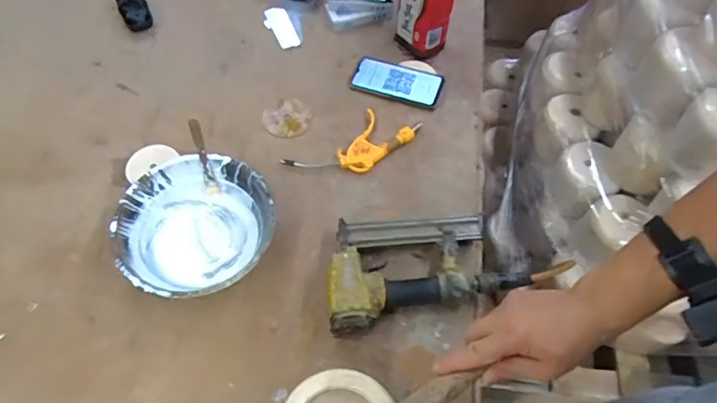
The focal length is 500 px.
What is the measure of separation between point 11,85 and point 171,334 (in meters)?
0.498

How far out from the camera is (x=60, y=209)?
721mm

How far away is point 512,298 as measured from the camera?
535 millimetres

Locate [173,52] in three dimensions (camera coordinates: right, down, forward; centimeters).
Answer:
(-32.3, -26.0, 88.0)

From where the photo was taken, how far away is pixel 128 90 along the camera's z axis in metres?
0.859

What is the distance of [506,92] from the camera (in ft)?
4.488

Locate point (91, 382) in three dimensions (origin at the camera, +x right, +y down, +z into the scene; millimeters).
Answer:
(-335, 228, 632)

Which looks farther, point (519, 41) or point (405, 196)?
point (519, 41)

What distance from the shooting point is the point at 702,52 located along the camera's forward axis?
780 millimetres

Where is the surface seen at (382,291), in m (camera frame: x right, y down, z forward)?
(0.031, 0.118, 0.666)

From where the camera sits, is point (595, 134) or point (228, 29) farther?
point (595, 134)

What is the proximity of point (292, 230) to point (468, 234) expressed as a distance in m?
0.259

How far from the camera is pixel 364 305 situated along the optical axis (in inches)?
25.14

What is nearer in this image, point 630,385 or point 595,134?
point 595,134

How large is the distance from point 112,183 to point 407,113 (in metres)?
0.483

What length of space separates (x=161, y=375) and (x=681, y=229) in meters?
0.602

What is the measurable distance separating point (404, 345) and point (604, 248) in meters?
0.546

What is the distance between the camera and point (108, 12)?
36.84 inches

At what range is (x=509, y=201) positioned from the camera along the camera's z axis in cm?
120.0

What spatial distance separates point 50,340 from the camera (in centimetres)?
65.8

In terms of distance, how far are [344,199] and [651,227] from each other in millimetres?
432

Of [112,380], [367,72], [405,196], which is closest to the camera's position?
[112,380]

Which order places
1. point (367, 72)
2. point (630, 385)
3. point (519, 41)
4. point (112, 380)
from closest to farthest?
point (112, 380), point (367, 72), point (630, 385), point (519, 41)
